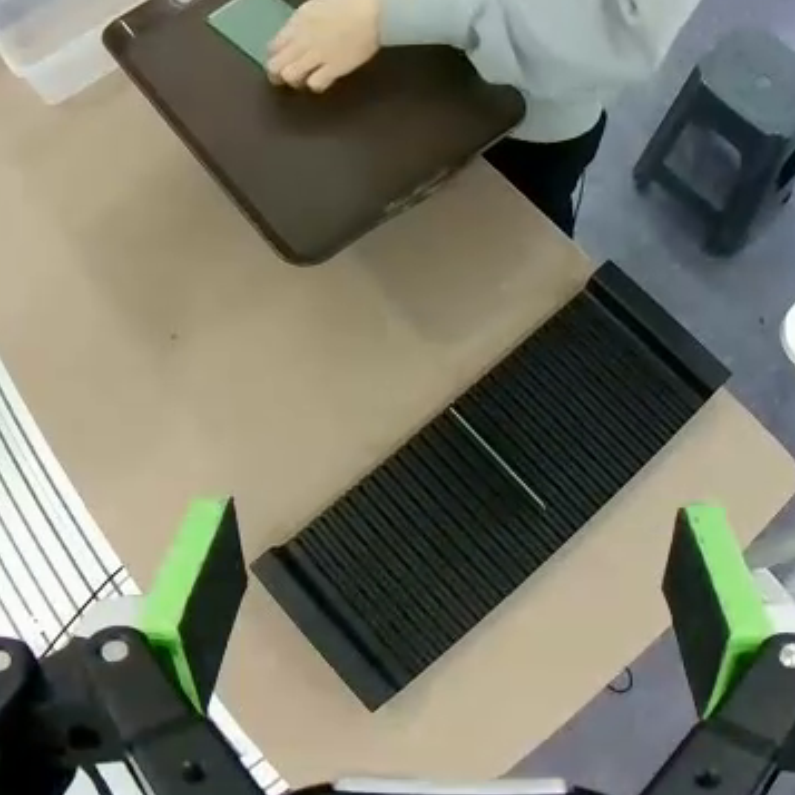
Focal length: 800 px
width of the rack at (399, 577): 0.175 m.
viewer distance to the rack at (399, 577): 0.721 m.
